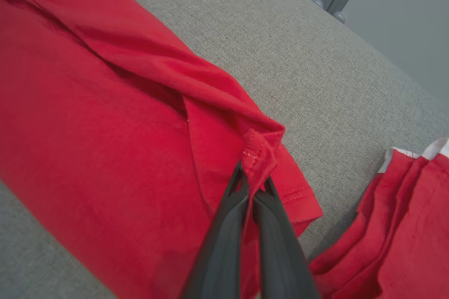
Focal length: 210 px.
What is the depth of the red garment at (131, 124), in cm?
12.2
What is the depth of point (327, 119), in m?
0.17
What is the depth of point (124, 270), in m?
0.10
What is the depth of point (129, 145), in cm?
12.2
